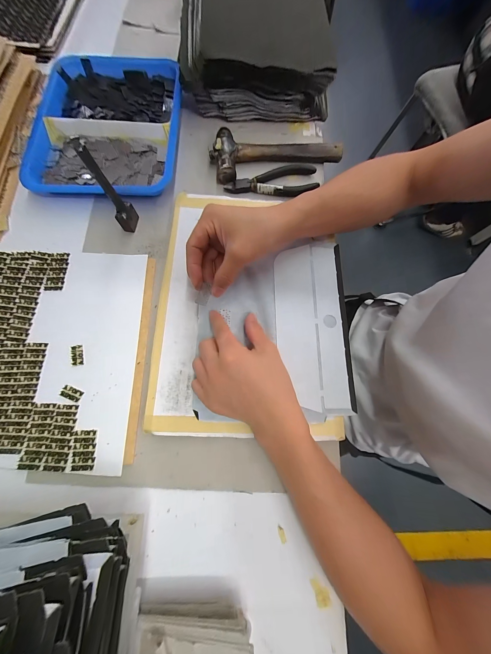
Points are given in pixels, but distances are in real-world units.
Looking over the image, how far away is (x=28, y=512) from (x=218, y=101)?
0.60m

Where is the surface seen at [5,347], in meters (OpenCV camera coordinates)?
(-0.313, 0.026, 0.300)

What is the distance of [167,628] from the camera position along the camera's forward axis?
0.690 feet

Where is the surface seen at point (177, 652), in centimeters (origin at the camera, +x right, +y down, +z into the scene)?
(-6.0, 28.6, 20.2)

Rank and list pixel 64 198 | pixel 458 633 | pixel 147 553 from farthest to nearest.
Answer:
1. pixel 64 198
2. pixel 147 553
3. pixel 458 633

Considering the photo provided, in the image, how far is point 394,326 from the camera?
0.40 meters

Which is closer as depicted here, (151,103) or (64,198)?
(64,198)

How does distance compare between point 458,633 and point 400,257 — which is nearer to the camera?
point 458,633

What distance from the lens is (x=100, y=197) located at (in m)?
0.33

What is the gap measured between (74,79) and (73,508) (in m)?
0.62

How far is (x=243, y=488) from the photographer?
26.9 cm

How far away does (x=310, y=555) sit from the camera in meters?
0.25

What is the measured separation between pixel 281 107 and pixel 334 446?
507mm

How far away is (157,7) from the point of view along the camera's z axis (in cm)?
52.0

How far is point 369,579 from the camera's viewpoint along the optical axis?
0.20 meters

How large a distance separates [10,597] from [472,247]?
1.69m

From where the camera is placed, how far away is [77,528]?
198 mm

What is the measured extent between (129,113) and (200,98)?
0.12 m

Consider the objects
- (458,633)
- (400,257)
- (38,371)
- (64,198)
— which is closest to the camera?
(458,633)

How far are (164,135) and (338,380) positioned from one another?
454 millimetres

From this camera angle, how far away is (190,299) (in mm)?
313

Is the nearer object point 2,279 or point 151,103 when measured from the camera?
point 2,279

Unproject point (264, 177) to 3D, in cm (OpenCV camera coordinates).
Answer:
(3.1, -23.7, 36.4)
